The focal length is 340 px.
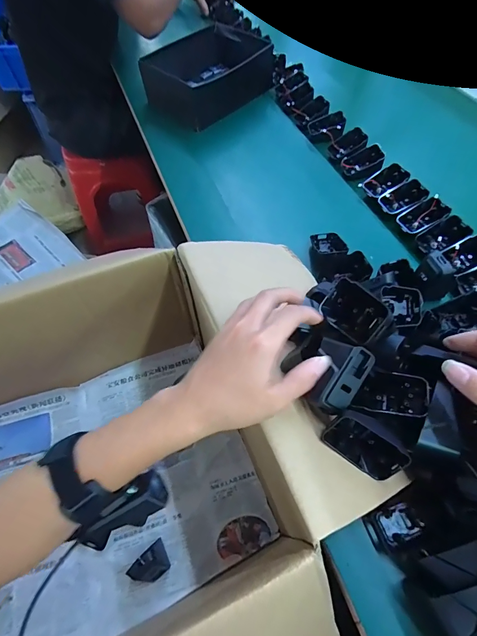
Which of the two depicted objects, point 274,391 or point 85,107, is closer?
point 274,391

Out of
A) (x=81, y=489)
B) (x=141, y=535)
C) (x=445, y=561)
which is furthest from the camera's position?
(x=141, y=535)

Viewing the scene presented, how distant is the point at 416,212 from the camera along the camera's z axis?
0.54m

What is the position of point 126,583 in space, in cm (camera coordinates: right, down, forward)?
(-15.7, 37.1, 47.5)

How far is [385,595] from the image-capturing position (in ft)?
1.02

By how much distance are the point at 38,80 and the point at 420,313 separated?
104.6 centimetres

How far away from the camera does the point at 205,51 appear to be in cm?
78.9

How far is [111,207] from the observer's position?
1199 millimetres

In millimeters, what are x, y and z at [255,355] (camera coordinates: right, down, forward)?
(13, 29, 263)

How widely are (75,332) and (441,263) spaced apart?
0.50 metres

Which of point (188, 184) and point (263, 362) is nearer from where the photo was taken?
point (263, 362)

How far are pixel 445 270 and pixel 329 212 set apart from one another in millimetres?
230

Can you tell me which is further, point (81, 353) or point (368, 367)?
point (81, 353)

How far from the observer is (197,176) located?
64.1cm

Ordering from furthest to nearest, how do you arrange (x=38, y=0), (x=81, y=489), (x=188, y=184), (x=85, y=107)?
(x=85, y=107), (x=38, y=0), (x=188, y=184), (x=81, y=489)

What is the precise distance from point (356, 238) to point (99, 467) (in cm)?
48.8

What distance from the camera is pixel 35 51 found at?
2.669 ft

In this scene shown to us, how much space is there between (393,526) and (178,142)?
72.0 centimetres

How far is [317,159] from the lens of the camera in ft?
2.10

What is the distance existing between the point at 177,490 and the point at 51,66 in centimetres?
99.4

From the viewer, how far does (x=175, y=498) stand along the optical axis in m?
0.52

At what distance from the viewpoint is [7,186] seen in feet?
4.31

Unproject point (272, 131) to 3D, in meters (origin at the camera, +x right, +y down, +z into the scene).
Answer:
(0.069, -0.381, 0.696)
